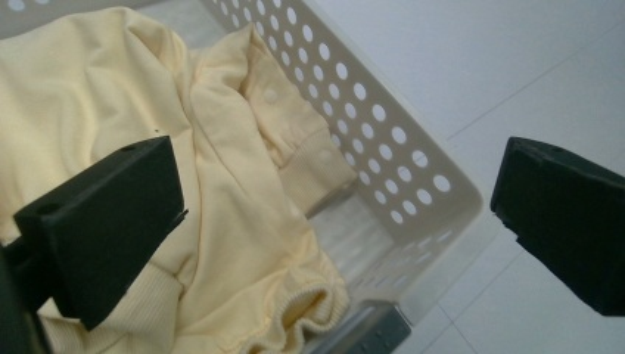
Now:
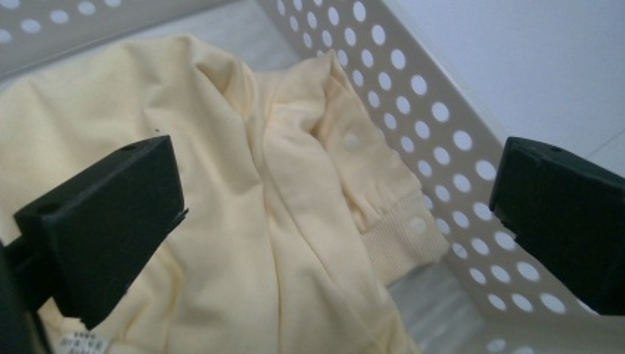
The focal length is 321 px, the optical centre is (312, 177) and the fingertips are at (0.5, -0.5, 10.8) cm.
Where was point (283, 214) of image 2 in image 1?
[207, 149]
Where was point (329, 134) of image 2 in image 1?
[252, 91]
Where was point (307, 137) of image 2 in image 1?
[229, 90]
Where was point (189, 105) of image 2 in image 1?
[127, 65]
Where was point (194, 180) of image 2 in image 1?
[127, 122]
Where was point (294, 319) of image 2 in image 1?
[212, 224]
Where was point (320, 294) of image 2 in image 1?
[235, 205]
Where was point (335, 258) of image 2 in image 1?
[249, 178]
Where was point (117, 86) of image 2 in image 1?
[63, 51]
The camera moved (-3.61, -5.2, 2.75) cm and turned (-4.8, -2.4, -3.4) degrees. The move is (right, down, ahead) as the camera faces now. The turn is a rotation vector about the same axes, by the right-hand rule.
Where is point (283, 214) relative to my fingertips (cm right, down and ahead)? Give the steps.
Same point in image 1: (207, 149)
Lens distortion: small
Corrected for the turn = (207, 149) rotated by (4.8, 2.4, 3.4) degrees = (223, 116)
Parallax in y = 116 − 214 = -98 px
Pixels from centre = 116 − 177 = -61 px
Depth = (focal length × move down − pixels from centre × move ahead) / parallax = (321 × (-5.2) − (-61) × 2.75) / (-98) = (-1669.2 − (-167.75)) / (-98) = -1501.45 / (-98) = 15.3 cm
Right of the camera = (x − centre x) × depth / focal length = (283 − 312) × 15.3 / 321 = -1.4 cm
Down from the camera = (y − centre y) × depth / focal length = (214 − 177) × 15.3 / 321 = 1.8 cm
Offset = (right, down, depth) − fingertips = (-1.4, 1.8, 15.3) − (0.5, -0.5, 10.8) = (-1.9, 2.3, 4.5) cm
Between the fingers? no
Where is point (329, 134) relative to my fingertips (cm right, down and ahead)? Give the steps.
Same point in image 1: (252, 91)
Lens distortion: small
Corrected for the turn = (252, 91) rotated by (4.8, 2.4, 3.4) degrees = (270, 59)
Parallax in y = 59 − 134 = -75 px
Pixels from centre = 59 − 177 = -118 px
Depth = (focal length × move down − pixels from centre × move ahead) / parallax = (321 × (-5.2) − (-118) × 2.75) / (-75) = (-1669.2 − (-324.5)) / (-75) = -1344.7 / (-75) = 17.9 cm
Right of the camera = (x − centre x) × depth / focal length = (329 − 312) × 17.9 / 321 = 0.9 cm
Down from the camera = (y − centre y) × depth / focal length = (134 − 177) × 17.9 / 321 = -2.4 cm
Offset = (right, down, depth) − fingertips = (0.9, -2.4, 17.9) − (0.5, -0.5, 10.8) = (0.4, -1.9, 7.1) cm
Between the fingers? no
